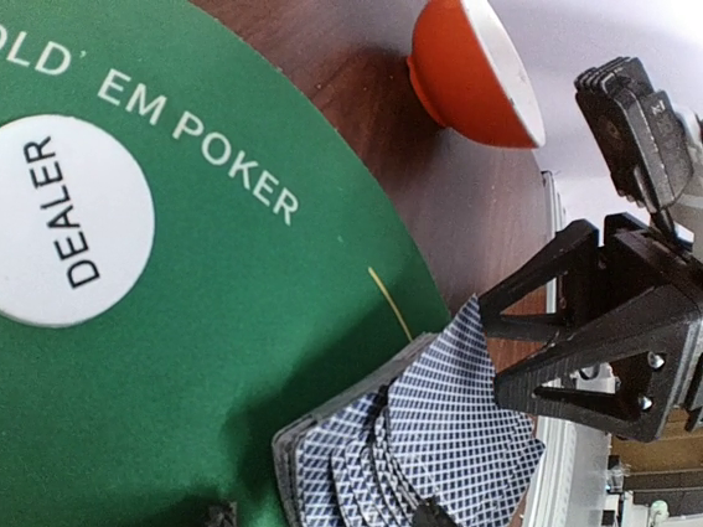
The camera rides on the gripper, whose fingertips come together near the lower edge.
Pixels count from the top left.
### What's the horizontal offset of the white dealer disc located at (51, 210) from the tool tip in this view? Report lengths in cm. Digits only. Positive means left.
+5.7

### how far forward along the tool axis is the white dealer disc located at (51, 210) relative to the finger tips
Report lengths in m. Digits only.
0.011

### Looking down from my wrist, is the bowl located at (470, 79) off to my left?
No.

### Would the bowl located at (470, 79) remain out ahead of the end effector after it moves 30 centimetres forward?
No.

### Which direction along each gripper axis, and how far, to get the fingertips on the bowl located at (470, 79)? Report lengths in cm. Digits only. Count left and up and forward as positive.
[-7.1, +11.6, +14.7]

